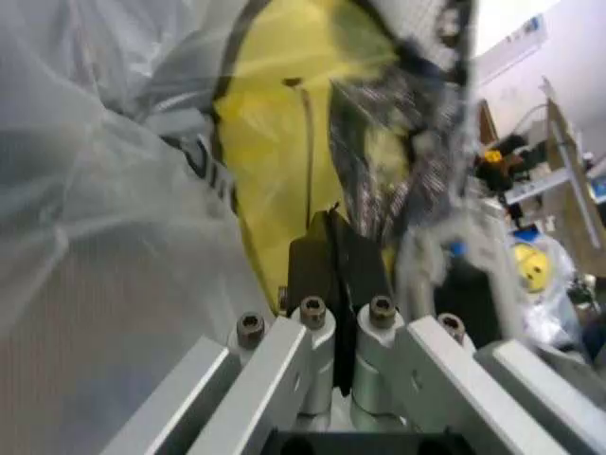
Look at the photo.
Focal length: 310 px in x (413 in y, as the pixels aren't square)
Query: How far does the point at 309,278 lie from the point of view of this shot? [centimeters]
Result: 10.6 cm.
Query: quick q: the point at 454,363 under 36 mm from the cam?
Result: No.
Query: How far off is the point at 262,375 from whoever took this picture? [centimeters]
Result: 6.7 cm.
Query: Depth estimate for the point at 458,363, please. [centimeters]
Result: 6.6 cm.
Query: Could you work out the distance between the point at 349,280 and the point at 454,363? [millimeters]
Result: 42 mm.
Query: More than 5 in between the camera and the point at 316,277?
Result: No.
